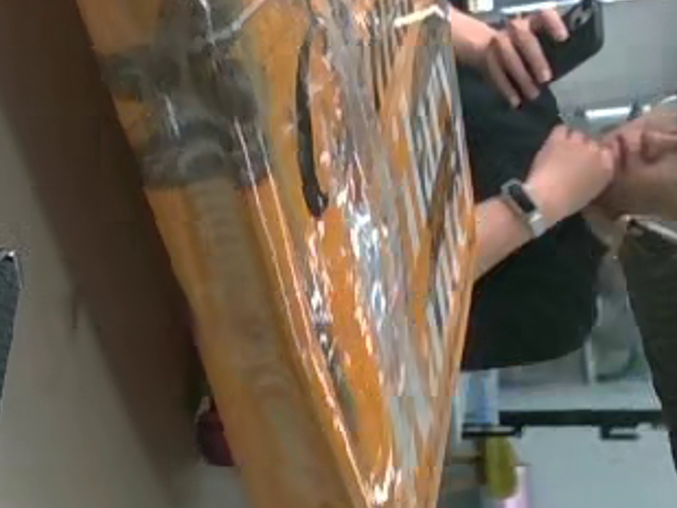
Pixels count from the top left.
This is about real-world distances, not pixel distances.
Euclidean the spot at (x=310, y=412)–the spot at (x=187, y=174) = 54 mm
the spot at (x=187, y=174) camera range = 142 mm
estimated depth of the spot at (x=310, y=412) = 167 mm
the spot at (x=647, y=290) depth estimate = 102 mm
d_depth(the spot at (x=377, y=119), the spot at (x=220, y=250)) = 68 mm
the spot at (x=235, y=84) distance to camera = 134 mm
